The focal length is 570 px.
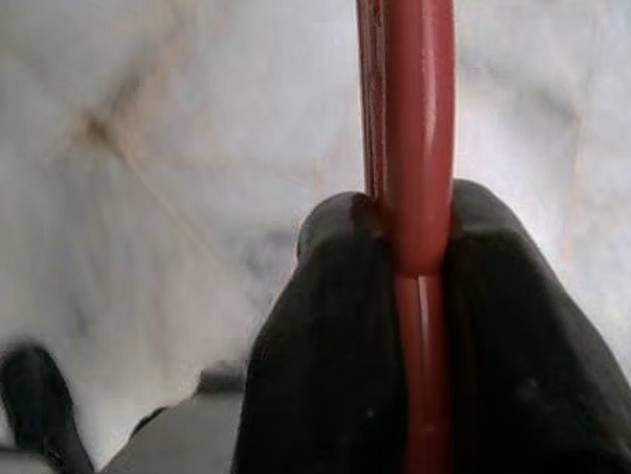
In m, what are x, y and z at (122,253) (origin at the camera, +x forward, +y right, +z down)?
(0.615, -0.207, 0.018)

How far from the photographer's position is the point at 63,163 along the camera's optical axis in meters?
0.614

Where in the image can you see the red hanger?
(415, 56)

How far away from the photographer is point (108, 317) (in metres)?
0.615

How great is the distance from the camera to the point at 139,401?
61.5 centimetres

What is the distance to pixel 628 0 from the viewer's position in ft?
2.040

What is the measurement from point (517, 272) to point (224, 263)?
0.567 m

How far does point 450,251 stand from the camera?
70 millimetres

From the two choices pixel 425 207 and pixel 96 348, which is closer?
pixel 425 207

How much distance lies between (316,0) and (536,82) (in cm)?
25.6

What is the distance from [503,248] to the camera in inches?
2.68

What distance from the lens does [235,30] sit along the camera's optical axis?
614 mm

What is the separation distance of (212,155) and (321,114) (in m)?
0.125

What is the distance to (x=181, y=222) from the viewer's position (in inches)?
24.26

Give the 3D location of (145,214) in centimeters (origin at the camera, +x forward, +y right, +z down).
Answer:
(61.6, -18.3, -2.5)

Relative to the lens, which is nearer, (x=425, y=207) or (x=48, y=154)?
(x=425, y=207)

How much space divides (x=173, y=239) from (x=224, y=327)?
0.108 m
